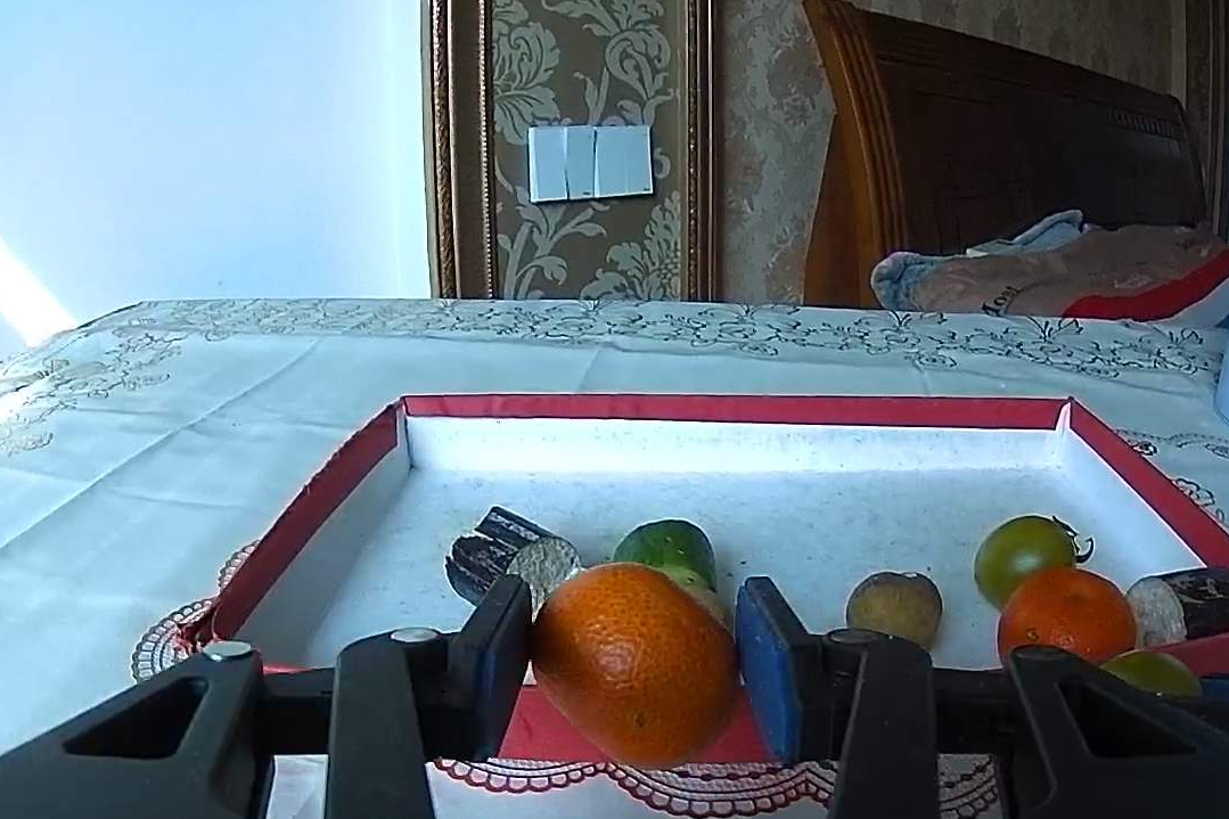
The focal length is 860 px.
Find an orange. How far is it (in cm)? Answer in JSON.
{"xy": [632, 657], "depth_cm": 13.5}
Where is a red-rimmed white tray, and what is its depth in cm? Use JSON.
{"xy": [810, 493], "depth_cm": 35.5}
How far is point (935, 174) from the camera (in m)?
1.31
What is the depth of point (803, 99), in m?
1.27
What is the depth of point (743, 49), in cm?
118.0
